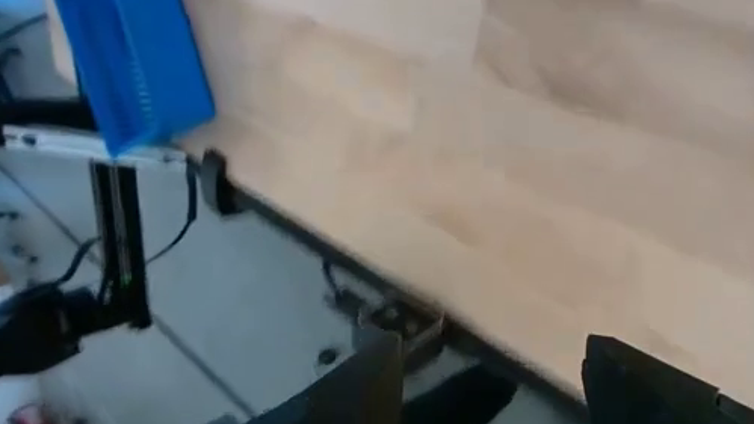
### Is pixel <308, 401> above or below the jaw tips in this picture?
below

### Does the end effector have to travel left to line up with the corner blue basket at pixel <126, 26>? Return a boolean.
true

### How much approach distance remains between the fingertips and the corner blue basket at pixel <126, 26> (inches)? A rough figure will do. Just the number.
13

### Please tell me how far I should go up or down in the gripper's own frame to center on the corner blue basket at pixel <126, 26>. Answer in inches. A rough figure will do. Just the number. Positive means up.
4

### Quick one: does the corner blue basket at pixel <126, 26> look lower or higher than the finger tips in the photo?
higher

